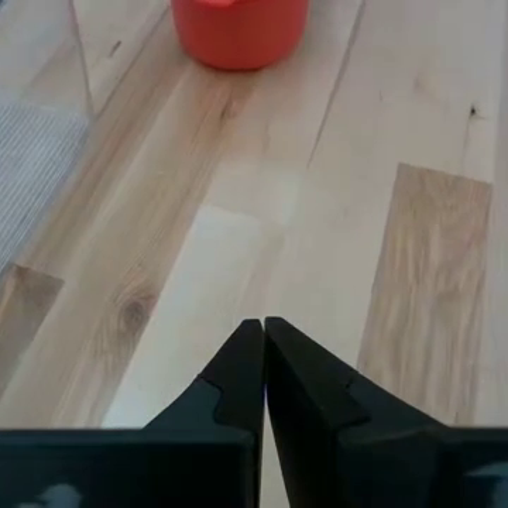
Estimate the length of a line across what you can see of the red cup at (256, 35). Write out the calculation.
Physical size ≈ 7.0 cm
Edge pixels: (178, 35), (301, 35)
Size in pixels = 301 - 178 = 123 px
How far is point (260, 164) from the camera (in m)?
0.232
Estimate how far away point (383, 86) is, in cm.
25.8
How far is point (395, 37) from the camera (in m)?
0.279
